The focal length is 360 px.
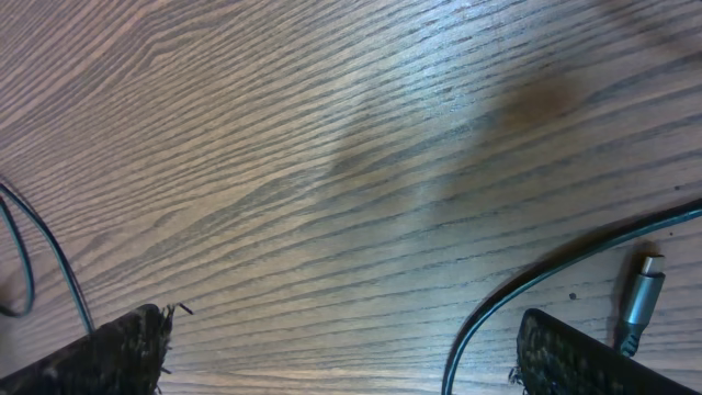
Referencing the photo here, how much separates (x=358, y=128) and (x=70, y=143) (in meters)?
0.204

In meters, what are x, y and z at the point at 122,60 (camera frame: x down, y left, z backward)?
(-0.076, 0.128, -0.199)

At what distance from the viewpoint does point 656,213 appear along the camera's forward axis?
0.431 feet

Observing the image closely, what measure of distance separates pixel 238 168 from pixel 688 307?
20.8cm

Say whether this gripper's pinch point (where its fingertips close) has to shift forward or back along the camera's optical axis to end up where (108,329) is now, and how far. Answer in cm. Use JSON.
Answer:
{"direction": "back", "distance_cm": 2.2}

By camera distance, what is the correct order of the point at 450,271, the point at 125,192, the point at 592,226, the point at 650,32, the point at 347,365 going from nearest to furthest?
the point at 650,32
the point at 592,226
the point at 450,271
the point at 347,365
the point at 125,192

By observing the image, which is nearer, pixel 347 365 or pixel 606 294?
pixel 606 294

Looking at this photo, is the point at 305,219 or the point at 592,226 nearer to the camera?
the point at 592,226

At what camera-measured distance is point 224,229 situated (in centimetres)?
21.0

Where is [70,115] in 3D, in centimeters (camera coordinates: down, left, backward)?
(-5.2, 17.9, -22.8)

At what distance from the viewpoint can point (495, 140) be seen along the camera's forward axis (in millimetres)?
144

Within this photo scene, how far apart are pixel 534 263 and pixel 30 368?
0.164 meters

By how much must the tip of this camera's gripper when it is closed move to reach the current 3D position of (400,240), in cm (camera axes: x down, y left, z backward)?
(-1.3, -2.6, -7.7)

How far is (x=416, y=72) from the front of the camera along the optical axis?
14.7cm

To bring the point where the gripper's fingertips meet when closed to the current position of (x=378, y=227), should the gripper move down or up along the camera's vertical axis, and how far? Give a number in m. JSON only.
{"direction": "up", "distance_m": 0.019}

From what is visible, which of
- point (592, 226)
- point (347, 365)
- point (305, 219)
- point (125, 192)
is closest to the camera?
point (592, 226)

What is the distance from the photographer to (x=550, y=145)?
0.451 ft

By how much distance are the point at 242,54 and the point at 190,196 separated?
9.1cm

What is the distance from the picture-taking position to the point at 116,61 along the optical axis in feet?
0.660

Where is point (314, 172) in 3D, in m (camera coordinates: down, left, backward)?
(-0.011, 0.017, -0.178)

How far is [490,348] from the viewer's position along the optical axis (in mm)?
172

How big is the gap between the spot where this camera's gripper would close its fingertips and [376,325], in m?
0.105

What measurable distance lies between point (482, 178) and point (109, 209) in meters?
0.239

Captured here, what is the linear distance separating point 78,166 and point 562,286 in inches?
11.63

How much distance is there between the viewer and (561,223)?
14.4cm

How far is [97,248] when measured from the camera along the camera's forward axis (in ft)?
0.853

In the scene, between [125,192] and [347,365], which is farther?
[125,192]
